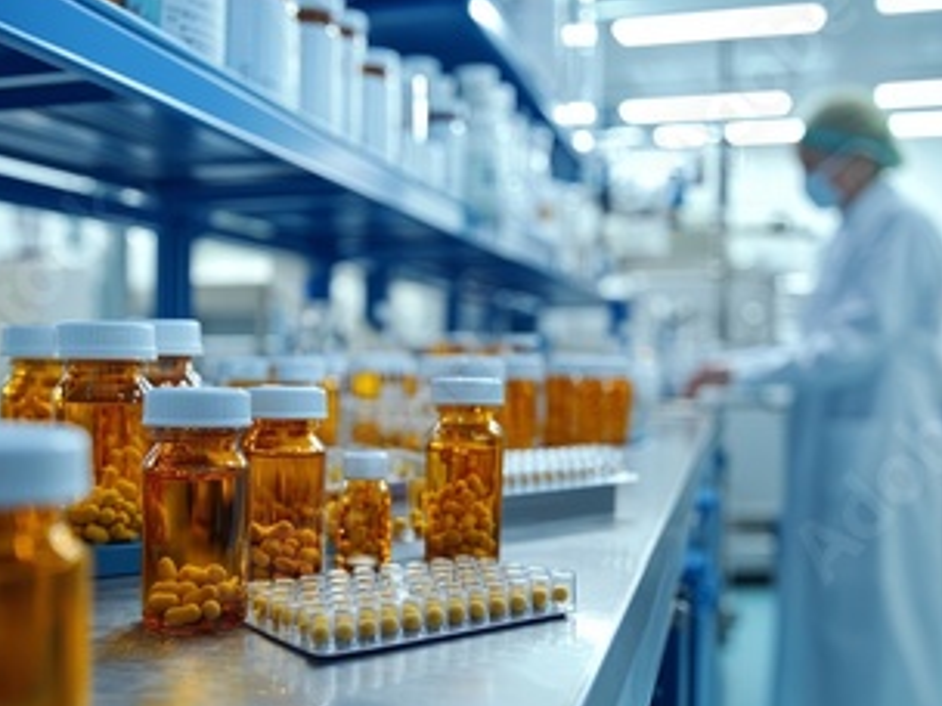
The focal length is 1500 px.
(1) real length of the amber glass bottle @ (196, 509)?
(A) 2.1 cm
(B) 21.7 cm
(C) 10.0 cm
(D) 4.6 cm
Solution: C
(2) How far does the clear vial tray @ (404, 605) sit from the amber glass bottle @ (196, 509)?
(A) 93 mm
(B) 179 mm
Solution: A
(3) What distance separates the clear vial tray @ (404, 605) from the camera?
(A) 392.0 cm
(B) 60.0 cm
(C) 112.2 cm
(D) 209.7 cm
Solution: B
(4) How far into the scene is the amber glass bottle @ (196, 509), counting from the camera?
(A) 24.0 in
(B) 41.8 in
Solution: A
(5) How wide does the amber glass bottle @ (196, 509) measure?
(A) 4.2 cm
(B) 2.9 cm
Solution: A
